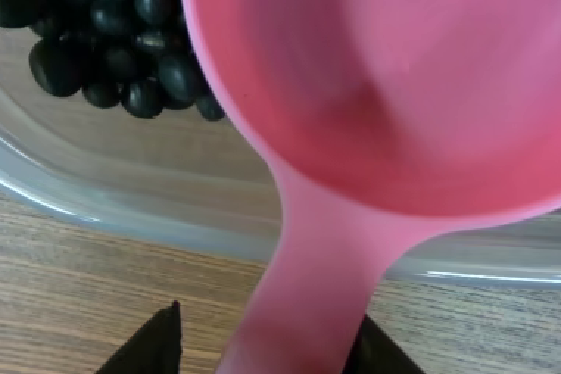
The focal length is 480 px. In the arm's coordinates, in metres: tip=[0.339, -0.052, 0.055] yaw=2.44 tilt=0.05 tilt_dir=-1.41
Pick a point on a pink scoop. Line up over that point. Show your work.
Pink scoop: pixel (463, 62)
Where the gripper would land: (272, 185)
Gap right in the image: about 0.035 m
Gap up in the image: about 0.052 m
Image right, in the arm's axes = (cos(yaw), sin(yaw)) = (cos(2.44), sin(2.44)) = (-0.764, 0.645)
Image up, in the arm's axes = (-sin(yaw), cos(yaw)) = (-0.645, -0.764)
Move = gap right * image right + gap up * image up = 0.035 * (-0.764, 0.645) + 0.052 * (-0.645, -0.764) = (-0.060, -0.017) m
Goal = tip + move = (0.339, -0.052) + (-0.060, -0.017) = (0.279, -0.069) m
Length of the move = sqrt((-0.060)^2 + (-0.017)^2) = 0.062 m
Lined up before moving (within 0.02 m)? 0.062 >= 0.02, so no
